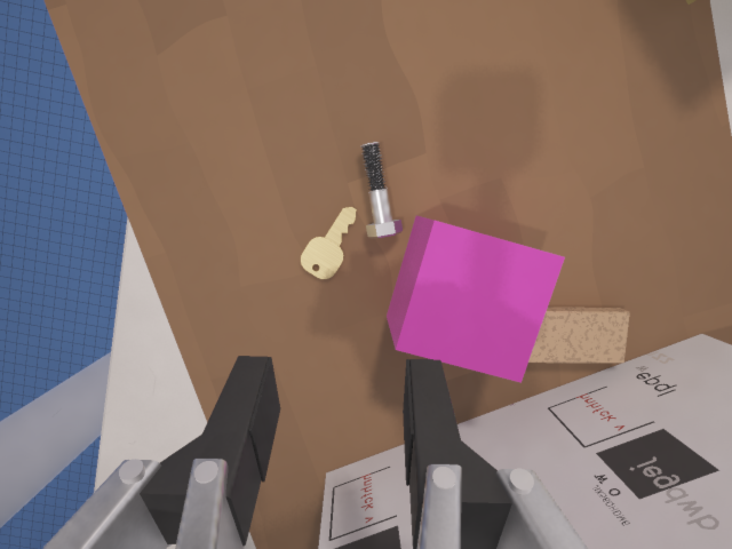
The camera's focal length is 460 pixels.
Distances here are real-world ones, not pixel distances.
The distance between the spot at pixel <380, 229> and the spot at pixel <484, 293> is 6.2 centimetres.
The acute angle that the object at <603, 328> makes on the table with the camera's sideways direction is 1°.
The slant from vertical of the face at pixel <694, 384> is 0°.
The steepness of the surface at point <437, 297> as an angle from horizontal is 0°.
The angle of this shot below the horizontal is 81°.
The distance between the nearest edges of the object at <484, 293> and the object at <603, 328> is 0.8 centimetres.
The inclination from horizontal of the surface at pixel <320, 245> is 0°.
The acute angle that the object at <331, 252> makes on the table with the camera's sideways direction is 57°.
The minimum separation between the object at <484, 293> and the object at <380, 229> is 0.5 centimetres.
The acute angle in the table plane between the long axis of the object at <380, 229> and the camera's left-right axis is 80°.
